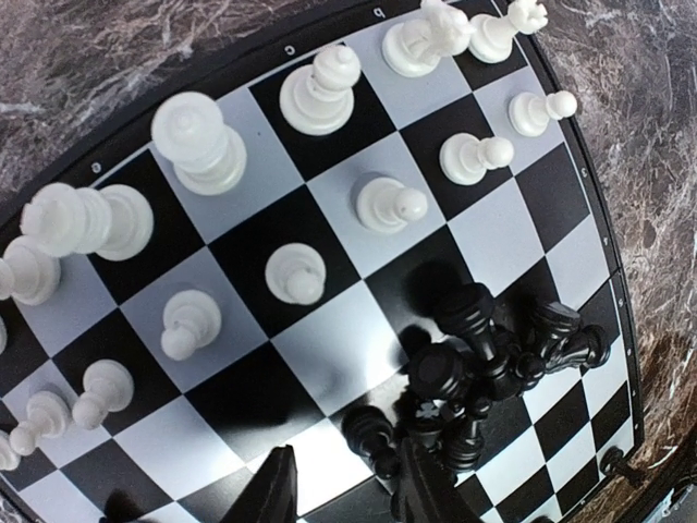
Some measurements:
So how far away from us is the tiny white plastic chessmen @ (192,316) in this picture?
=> 86 millimeters.
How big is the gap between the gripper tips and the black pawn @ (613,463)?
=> 171 millimeters.
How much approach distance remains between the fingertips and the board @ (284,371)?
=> 21 millimeters.
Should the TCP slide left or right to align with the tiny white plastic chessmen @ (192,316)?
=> Left.
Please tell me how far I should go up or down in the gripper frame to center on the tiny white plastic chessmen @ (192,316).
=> 40 millimeters up.
